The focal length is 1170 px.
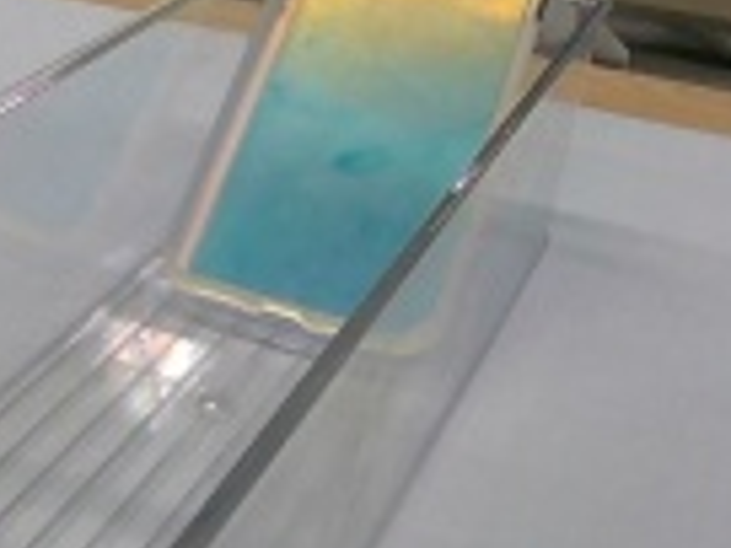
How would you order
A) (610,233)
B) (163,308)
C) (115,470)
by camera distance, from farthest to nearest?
1. (610,233)
2. (163,308)
3. (115,470)

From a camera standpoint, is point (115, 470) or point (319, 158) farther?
point (319, 158)

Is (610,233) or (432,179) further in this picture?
(610,233)

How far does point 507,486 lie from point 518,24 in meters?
0.125

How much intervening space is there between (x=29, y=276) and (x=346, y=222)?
8.7 centimetres

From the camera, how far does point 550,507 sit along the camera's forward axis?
25.7 cm

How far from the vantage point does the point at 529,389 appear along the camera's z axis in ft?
0.958

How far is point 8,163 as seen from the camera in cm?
24.1

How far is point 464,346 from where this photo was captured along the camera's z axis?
0.889ft

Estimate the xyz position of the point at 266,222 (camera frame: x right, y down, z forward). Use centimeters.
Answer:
(-2.7, -1.4, 31.4)

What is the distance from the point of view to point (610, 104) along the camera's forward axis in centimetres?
49.6

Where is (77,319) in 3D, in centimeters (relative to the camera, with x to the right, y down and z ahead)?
(-7.3, 1.2, 29.1)

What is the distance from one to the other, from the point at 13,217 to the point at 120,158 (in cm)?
4.7

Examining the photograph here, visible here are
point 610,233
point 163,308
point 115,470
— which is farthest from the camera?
point 610,233

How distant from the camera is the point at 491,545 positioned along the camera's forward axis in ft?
0.803

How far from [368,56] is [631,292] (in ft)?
0.312

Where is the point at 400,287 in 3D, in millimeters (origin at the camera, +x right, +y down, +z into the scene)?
(5, 2, 189)

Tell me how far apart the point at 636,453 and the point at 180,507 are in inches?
4.04

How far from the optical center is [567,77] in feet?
0.937

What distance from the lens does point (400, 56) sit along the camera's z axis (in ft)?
1.060

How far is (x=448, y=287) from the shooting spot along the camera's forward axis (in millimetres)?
230

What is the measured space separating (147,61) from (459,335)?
0.104 meters
